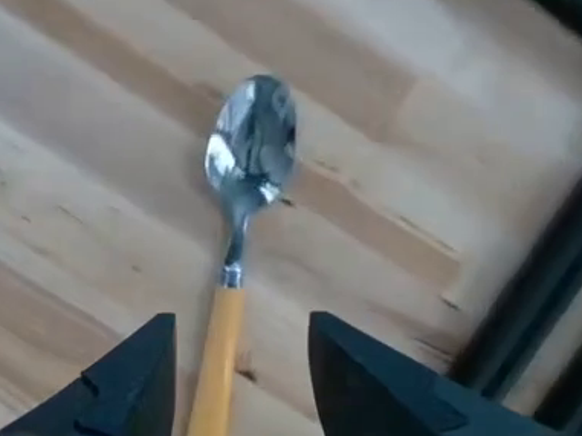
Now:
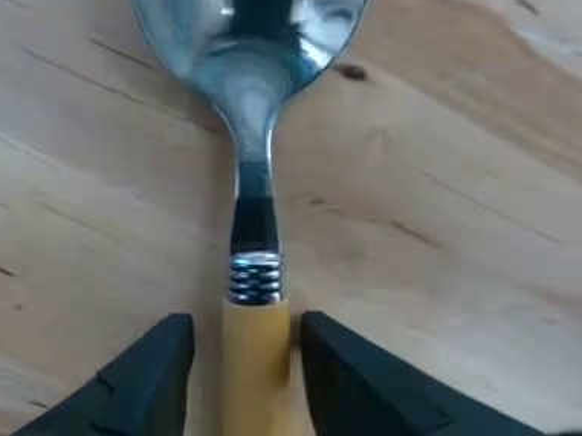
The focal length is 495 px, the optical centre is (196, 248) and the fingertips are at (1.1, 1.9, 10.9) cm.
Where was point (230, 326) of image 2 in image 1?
[217, 297]
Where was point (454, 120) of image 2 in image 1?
[325, 223]
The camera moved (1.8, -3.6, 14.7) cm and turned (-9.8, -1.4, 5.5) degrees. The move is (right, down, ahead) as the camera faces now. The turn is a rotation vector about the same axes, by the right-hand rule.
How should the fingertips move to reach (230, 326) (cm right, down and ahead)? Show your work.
Same point in image 1: (217, 297)
Lens distortion: small
With the camera's turn undone = (217, 297) rotated by (9.8, 1.4, -5.5) degrees = (230, 209)
Parallax in y = 209 - 326 = -117 px
Pixels from centre = 209 - 248 = -39 px
Depth = (focal length * move down - pixels from centre * move ahead) / parallax = (495 * (-3.6) - (-39) * 14.7) / (-117) = (-1782 - (-573.3)) / (-117) = -1208.7 / (-117) = 10.3 cm
Right of the camera = (x - centre x) * depth / focal length = (230 - 196) * 10.3 / 495 = 0.7 cm
Down from the camera = (y - centre y) * depth / focal length = (326 - 248) * 10.3 / 495 = 1.6 cm
Offset = (right, down, depth) - fingertips = (0.7, 1.6, 10.3) - (1.1, 1.9, 10.9) = (-0.4, -0.3, -0.6) cm
Would the fingertips close on that exact spot? yes
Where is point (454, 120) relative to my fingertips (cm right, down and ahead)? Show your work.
Same point in image 1: (325, 223)
Lens distortion: small
With the camera's turn undone = (325, 223) rotated by (9.8, 1.4, -5.5) degrees = (334, 123)
Parallax in x = 334 - 454 = -120 px
Pixels from centre = 334 - 196 = 138 px
Depth = (focal length * move right - pixels from centre * move ahead) / parallax = (495 * 1.8 - 138 * 14.7) / (-120) = (891 - 2028.6) / (-120) = -1137.6 / (-120) = 9.5 cm
Right of the camera = (x - centre x) * depth / focal length = (454 - 196) * 9.5 / 495 = 5.0 cm
Down from the camera = (y - centre y) * depth / focal length = (120 - 248) * 9.5 / 495 = -2.5 cm
Offset = (right, down, depth) - fingertips = (5.0, -2.5, 9.5) - (1.1, 1.9, 10.9) = (3.9, -4.4, -1.4) cm
Would the fingertips close on that exact spot? no
